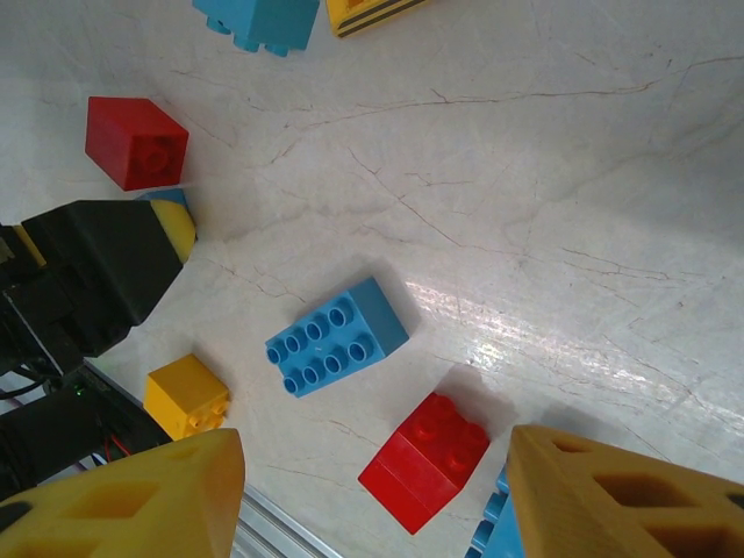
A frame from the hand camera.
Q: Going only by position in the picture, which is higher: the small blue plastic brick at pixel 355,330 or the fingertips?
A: The small blue plastic brick at pixel 355,330.
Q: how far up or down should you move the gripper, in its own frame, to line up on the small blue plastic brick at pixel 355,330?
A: 3 centimetres down.
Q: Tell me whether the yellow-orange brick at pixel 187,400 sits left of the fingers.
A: Yep.
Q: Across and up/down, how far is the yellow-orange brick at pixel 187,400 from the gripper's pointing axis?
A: 11 centimetres left and 11 centimetres down.
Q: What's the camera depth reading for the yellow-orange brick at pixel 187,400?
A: 27 centimetres.
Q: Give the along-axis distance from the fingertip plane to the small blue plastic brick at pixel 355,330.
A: 9 centimetres.
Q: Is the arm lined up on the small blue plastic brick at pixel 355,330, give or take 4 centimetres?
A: Yep.
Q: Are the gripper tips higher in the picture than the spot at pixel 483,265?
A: Nope.
